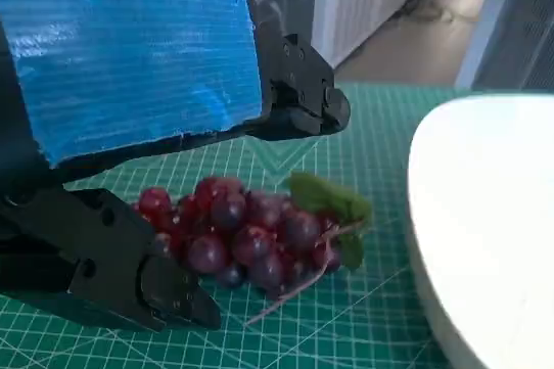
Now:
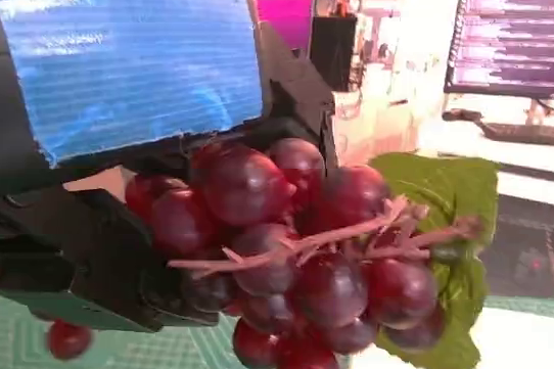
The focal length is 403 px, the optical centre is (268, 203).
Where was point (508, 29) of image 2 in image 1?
out of view
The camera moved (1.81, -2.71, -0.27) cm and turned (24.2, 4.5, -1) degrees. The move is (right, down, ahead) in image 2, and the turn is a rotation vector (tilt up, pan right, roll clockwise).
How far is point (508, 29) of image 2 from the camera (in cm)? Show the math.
Match in image 1: out of view, so can't triangulate
Estimated depth ≈ 107.4 cm
